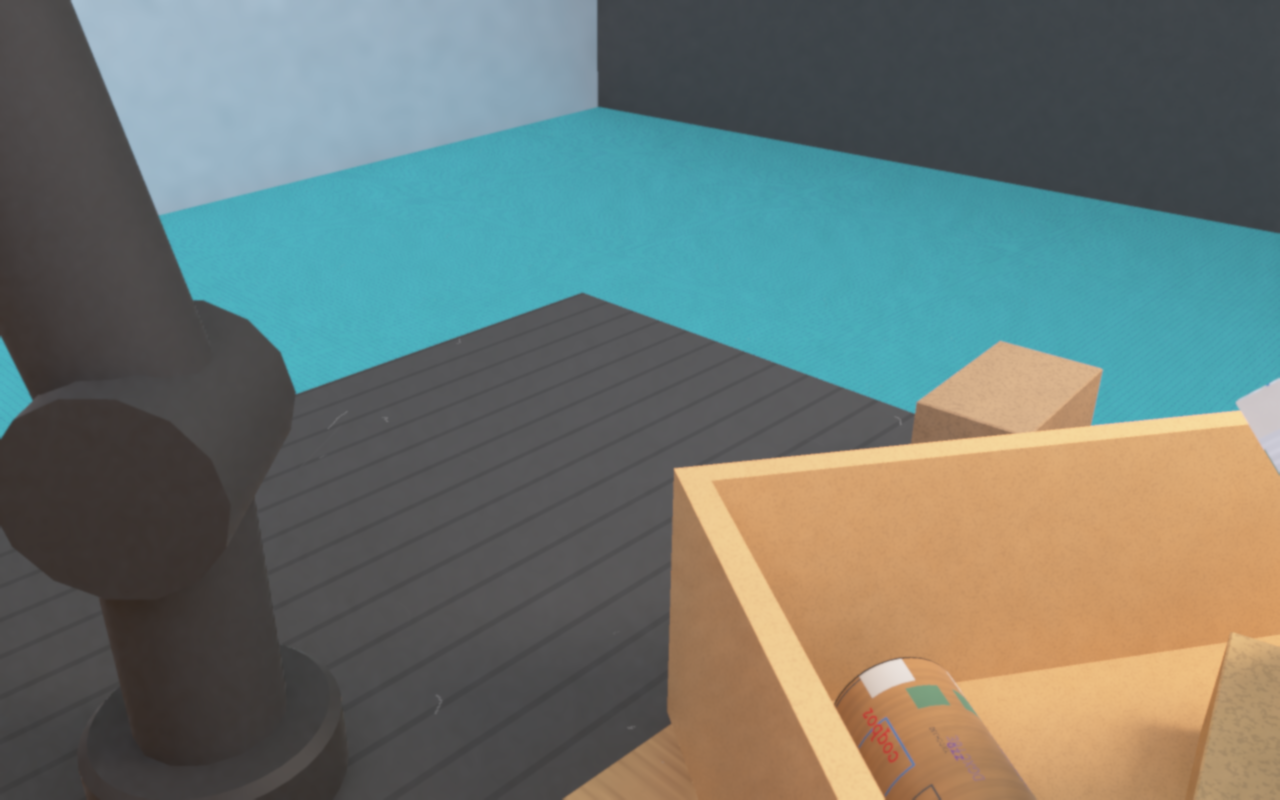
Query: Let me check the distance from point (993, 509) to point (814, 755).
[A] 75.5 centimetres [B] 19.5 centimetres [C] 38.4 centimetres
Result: [B] 19.5 centimetres
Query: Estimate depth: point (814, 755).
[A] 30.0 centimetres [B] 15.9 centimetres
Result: [A] 30.0 centimetres
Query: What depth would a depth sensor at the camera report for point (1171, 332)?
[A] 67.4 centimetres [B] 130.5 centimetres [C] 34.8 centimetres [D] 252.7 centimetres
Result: [D] 252.7 centimetres
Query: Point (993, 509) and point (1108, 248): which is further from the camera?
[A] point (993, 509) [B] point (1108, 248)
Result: [B] point (1108, 248)
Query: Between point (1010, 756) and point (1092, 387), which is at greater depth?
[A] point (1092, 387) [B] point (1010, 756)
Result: [A] point (1092, 387)
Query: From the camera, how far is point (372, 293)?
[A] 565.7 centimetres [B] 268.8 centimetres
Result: [B] 268.8 centimetres
